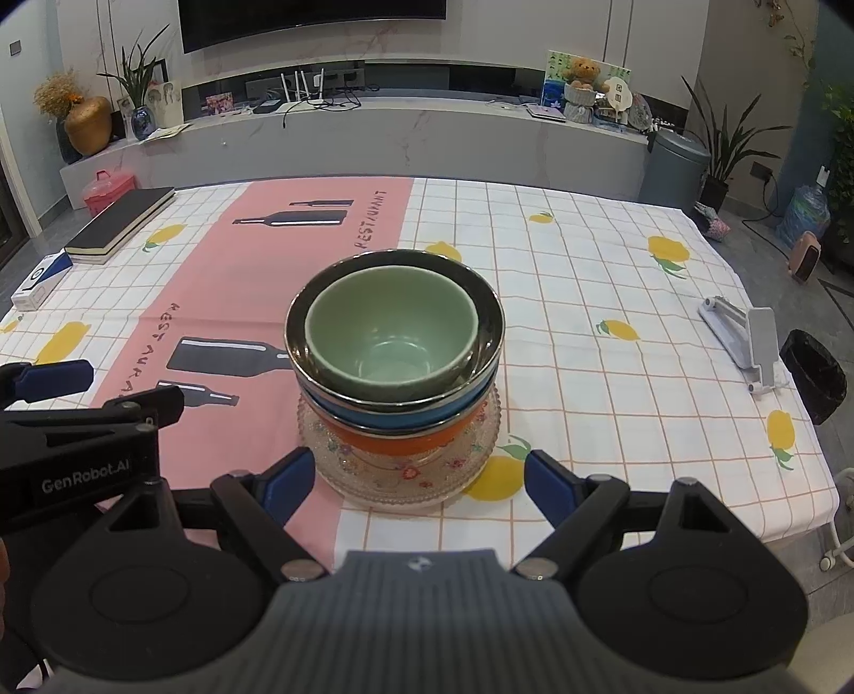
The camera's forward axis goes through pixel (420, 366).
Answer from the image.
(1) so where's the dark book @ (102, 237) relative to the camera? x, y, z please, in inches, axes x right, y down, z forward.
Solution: (-21.9, -8.4, 20.0)
